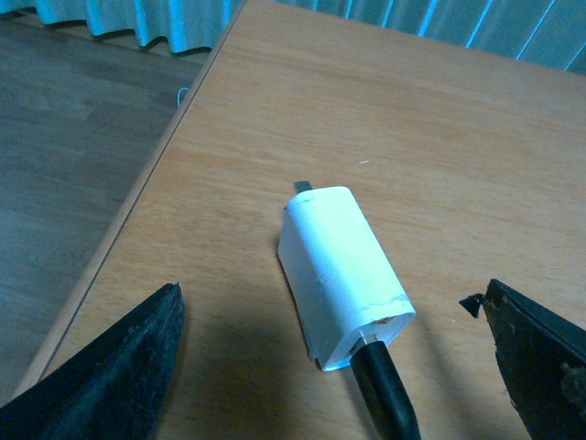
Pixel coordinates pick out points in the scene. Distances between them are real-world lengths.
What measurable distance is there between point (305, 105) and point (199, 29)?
3.904ft

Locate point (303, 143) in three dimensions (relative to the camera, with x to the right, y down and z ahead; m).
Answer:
(0.006, -0.046, 0.204)

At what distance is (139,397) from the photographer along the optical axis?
80 mm

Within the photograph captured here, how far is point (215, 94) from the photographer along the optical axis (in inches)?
8.78

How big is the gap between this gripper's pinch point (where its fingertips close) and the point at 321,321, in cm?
1.2

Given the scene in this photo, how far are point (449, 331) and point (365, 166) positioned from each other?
96 millimetres

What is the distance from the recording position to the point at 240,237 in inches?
5.90

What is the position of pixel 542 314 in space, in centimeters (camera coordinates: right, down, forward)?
(5.8, 2.1, 8.4)

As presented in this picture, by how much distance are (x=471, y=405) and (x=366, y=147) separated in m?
0.14

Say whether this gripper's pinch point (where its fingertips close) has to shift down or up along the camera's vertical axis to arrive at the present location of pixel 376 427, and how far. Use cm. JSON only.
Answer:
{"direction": "down", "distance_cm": 3.4}

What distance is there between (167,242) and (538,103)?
344 mm

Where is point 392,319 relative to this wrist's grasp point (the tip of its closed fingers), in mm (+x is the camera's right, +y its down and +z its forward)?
(19, 5, 2)

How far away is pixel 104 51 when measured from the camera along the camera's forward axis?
1.21 meters

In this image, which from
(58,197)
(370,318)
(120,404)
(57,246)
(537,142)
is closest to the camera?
(120,404)

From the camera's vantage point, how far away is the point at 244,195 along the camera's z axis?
6.58 inches

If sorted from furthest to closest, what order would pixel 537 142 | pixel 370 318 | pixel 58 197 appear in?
pixel 58 197 → pixel 537 142 → pixel 370 318

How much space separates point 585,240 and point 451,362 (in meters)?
0.12

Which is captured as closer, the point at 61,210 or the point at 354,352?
the point at 354,352

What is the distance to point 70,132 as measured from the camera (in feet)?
3.04

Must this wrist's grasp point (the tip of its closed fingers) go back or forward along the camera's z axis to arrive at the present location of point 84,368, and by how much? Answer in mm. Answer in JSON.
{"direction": "back", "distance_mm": 35}

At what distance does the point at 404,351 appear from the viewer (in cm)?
13.0

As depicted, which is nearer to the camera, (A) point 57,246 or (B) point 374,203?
(B) point 374,203

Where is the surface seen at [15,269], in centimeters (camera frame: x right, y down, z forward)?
(-51.5, 8.1, 67.1)

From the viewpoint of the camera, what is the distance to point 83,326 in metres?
0.11

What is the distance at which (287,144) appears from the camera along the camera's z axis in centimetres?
20.1

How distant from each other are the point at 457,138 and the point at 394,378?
0.630 feet

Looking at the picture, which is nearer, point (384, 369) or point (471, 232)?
point (384, 369)
